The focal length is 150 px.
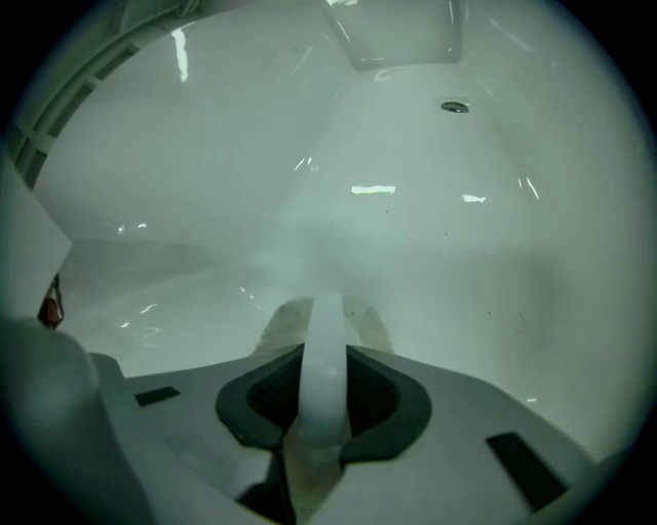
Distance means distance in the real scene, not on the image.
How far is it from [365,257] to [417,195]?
0.116 meters

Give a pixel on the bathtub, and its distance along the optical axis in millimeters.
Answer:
(411, 236), 179 millimeters

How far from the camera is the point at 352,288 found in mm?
195

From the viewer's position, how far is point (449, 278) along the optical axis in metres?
0.148

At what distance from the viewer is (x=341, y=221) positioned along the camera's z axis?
0.754 ft

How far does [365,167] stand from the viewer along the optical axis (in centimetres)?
23.8

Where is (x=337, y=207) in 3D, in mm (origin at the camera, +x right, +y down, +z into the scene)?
(13, -99, 241)

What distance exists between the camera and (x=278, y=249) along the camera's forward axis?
0.260 m

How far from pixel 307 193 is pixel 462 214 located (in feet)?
0.838

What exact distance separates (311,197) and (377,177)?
121mm

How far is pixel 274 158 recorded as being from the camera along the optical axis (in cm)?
28.5

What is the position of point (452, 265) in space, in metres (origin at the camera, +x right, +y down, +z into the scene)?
(0.140, -0.005, 0.149)

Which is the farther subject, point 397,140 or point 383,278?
point 397,140

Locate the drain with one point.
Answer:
[455, 106]

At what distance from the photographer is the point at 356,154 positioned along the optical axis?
0.844 ft

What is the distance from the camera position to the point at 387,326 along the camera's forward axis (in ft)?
0.544

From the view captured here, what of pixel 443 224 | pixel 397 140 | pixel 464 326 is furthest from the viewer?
pixel 397 140

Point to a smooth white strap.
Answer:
(325, 321)

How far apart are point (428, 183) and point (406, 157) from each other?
0.069 meters

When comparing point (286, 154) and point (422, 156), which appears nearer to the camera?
point (422, 156)
